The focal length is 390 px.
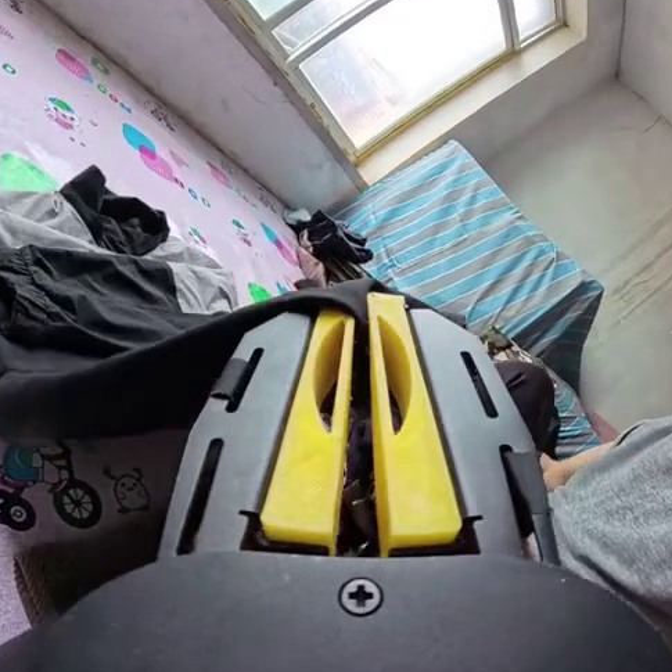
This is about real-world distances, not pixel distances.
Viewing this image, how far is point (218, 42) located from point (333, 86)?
0.82 m

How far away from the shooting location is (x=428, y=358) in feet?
0.32

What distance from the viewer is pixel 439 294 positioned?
5.770ft

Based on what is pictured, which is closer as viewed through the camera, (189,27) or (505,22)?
(189,27)

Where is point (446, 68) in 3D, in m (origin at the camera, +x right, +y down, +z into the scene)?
(0.668, -1.606, 1.946)

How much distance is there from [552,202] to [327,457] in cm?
276.2

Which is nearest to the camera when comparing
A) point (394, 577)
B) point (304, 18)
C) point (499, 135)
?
point (394, 577)

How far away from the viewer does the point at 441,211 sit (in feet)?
6.20

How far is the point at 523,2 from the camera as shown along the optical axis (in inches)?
64.33

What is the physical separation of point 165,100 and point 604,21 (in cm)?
270.1

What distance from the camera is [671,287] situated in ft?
6.03

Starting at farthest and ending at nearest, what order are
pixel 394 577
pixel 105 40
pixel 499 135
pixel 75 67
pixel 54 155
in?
1. pixel 499 135
2. pixel 105 40
3. pixel 75 67
4. pixel 54 155
5. pixel 394 577

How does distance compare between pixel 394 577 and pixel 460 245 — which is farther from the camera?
pixel 460 245

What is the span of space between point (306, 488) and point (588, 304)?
6.061 feet

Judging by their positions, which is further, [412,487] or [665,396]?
[665,396]

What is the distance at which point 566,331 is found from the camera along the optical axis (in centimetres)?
157.0

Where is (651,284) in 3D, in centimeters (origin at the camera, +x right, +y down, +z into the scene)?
(193.7, -27.2, 189.6)

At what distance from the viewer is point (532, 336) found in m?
1.59

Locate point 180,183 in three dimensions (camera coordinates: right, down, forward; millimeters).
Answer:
(-466, -444, 1049)

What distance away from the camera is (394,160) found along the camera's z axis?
2.18 metres

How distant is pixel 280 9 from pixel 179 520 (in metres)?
1.93

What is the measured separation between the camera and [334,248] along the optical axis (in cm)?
160.8

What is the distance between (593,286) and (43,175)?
194.4 cm
